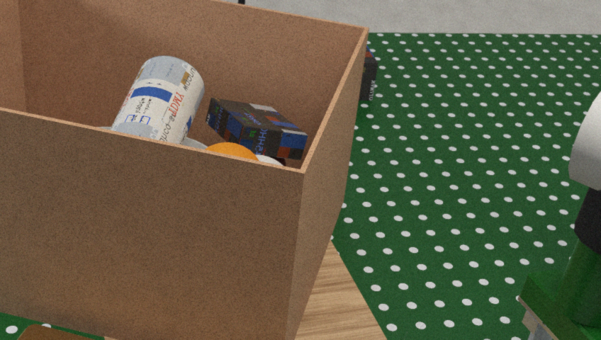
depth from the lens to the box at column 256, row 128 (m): 0.887
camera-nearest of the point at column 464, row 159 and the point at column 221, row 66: point at column 221, row 66
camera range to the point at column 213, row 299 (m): 0.783
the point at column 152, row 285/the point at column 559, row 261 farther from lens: point at column 559, row 261
